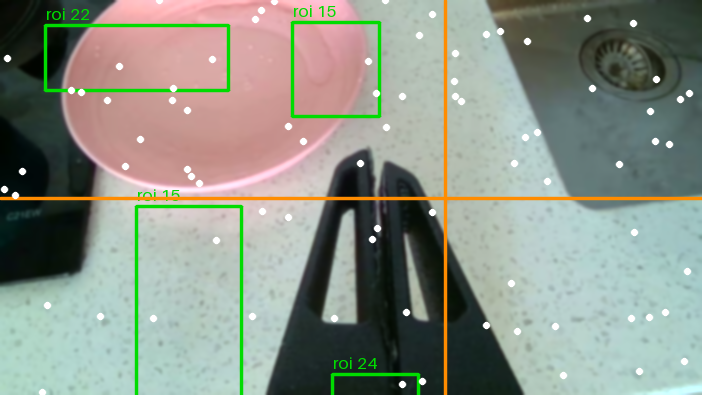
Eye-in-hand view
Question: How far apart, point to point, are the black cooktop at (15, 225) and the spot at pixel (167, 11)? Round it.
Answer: 20 centimetres

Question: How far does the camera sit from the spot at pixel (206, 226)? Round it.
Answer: 30 centimetres

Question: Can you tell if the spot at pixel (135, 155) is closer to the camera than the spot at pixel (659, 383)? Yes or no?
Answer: no

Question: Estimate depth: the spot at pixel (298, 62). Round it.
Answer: 36 centimetres

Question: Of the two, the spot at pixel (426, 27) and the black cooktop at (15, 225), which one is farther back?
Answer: the spot at pixel (426, 27)

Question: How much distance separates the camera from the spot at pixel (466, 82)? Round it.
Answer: 34 centimetres

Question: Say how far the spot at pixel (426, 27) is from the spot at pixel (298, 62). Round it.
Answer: 10 centimetres

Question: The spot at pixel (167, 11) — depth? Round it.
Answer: 39 centimetres

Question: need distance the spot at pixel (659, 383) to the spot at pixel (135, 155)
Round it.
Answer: 31 centimetres

